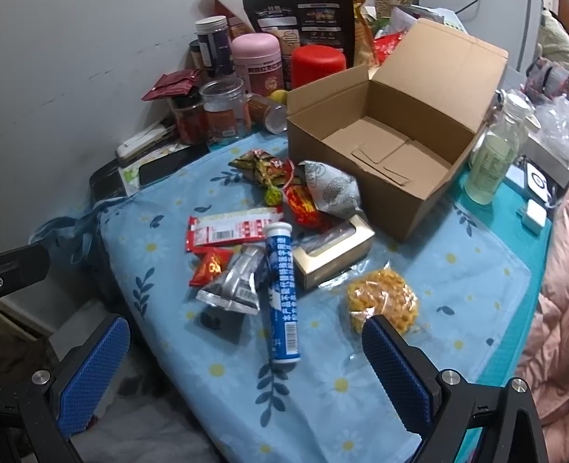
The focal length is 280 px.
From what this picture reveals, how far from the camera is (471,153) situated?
0.432 metres

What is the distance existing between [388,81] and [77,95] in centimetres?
61.9

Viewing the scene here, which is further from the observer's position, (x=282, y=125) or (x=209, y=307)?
(x=282, y=125)

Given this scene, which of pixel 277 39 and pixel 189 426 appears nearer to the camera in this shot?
pixel 189 426

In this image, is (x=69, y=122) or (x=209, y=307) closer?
(x=209, y=307)

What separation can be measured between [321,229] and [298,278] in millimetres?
78

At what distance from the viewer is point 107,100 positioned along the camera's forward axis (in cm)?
46.2

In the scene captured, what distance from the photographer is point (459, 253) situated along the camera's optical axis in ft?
1.162

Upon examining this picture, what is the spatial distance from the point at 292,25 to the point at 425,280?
0.548 metres

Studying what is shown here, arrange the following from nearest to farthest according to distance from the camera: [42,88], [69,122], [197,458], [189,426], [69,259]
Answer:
[197,458] < [189,426] < [42,88] < [69,122] < [69,259]

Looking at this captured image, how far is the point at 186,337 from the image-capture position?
29.4 cm

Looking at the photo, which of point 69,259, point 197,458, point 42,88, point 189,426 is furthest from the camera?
point 69,259

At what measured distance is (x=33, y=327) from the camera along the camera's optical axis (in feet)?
1.986

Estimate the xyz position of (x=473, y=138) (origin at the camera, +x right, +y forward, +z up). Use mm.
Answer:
(331, 389, 156)

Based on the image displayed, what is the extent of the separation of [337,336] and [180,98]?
18.67 inches

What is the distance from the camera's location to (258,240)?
37.8cm

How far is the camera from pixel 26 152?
387 millimetres

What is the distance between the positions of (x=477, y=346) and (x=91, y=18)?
2.664 feet

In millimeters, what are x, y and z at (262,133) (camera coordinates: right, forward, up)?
(-39, 527, 190)

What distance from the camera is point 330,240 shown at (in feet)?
1.079

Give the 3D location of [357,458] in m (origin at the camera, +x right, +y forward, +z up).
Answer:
(0.082, 0.207, -0.221)

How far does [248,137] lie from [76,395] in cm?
51.9

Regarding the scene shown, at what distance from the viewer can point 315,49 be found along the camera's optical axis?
0.442 m
